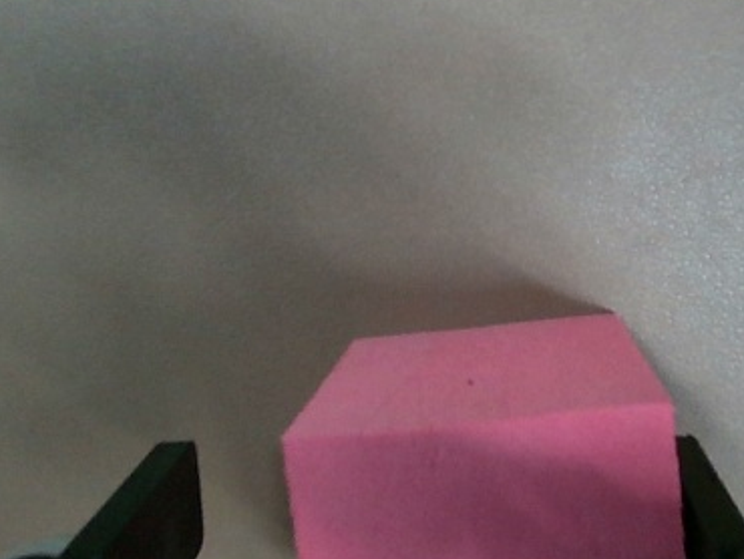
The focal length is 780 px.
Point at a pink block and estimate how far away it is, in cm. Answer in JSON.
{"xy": [483, 475], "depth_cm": 11.4}
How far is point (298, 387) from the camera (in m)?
0.17
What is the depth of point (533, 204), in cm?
17.1
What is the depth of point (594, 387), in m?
0.12
